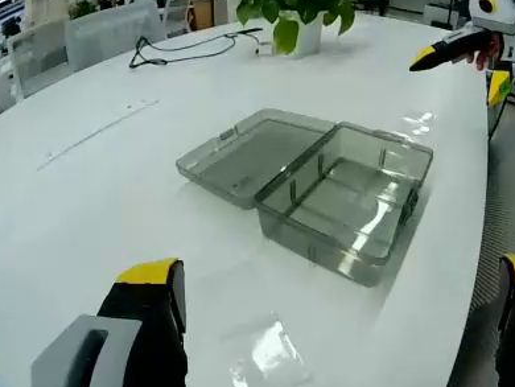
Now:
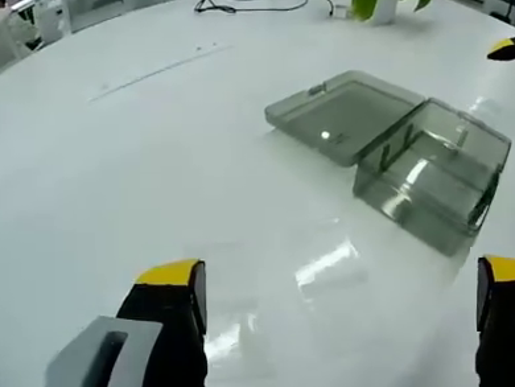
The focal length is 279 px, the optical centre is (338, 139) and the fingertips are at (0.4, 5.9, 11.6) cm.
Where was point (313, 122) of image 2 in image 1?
[223, 168]
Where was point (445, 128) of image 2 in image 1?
[363, 151]
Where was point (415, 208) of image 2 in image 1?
[330, 240]
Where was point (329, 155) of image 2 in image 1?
[233, 200]
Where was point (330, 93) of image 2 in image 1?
[244, 135]
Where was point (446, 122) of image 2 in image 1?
[363, 144]
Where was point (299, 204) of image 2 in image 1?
[212, 253]
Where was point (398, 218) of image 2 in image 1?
[311, 254]
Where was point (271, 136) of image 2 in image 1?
[185, 189]
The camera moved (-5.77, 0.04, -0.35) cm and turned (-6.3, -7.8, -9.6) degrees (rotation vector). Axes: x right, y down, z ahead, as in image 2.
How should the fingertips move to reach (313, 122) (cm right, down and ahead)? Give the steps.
In image 1: (223, 168)
Lens distortion: too large to triangulate
Depth by eye ≈ 28.7 cm
Right of the camera = (x − centre x) × depth / focal length = (313 − 338) × 28.7 / 279 = -2.6 cm
Down from the camera = (y − centre y) × depth / focal length = (122 − 139) × 28.7 / 279 = -1.7 cm
Offset = (right, down, depth) − fingertips = (-2.6, -1.7, 28.7) − (0.4, 5.9, 11.6) = (-3.0, -7.6, 17.1) cm
If I closed now, would that point be between the fingertips? no
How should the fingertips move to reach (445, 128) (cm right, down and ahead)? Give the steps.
In image 1: (363, 151)
Lens distortion: too large to triangulate
Depth by eye ≈ 32.3 cm
Right of the camera ≈ 13.1 cm
Down from the camera ≈ -1.3 cm
Offset = (right, down, depth) − fingertips = (13.1, -1.3, 32.3) − (0.4, 5.9, 11.6) = (12.7, -7.2, 20.7) cm
If I closed now, would that point be between the fingertips? no
